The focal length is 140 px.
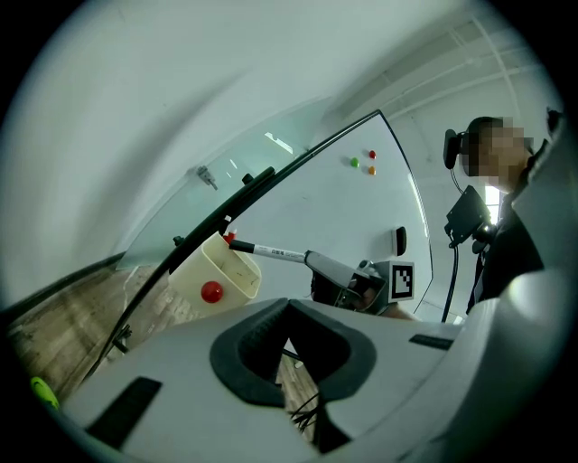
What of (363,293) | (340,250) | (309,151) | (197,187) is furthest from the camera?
(197,187)

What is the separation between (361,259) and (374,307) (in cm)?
24.0

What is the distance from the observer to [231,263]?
0.232 metres

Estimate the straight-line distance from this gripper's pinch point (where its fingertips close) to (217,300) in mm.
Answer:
126

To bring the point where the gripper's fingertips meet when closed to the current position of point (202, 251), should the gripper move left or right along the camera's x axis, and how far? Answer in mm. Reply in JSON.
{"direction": "left", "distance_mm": 127}

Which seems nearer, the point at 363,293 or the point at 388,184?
the point at 363,293

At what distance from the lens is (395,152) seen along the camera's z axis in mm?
425

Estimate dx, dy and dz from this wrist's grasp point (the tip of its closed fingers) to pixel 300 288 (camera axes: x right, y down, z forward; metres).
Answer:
(0.023, 0.099, 0.227)

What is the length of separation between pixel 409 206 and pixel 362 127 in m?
0.380

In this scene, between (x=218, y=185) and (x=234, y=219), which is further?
(x=218, y=185)

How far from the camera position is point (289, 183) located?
0.307m

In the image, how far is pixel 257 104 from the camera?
0.605m

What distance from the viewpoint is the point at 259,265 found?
0.301m

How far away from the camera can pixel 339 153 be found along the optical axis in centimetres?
34.3

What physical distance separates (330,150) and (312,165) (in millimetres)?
78

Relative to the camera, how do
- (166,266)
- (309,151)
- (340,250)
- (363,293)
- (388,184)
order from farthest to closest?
(388,184)
(340,250)
(309,151)
(166,266)
(363,293)

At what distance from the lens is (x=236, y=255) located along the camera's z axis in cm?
23.5

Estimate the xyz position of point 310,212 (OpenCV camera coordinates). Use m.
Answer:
(0.053, -0.043, 0.329)

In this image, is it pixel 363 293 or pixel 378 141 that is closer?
pixel 363 293

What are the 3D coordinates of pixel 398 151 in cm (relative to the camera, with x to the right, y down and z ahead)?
(46.4, -33.3, 43.4)

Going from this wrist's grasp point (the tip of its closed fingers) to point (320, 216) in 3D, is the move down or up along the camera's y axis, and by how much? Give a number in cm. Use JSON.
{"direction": "up", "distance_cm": 8.8}

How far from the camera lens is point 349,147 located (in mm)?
353

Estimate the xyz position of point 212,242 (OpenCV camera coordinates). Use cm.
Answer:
(-12.9, 2.1, 21.5)

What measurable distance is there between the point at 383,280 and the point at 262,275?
0.798 feet

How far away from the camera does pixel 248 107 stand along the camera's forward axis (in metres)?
0.577

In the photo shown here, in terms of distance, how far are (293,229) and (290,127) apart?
1.210m

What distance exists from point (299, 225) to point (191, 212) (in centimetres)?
94.1
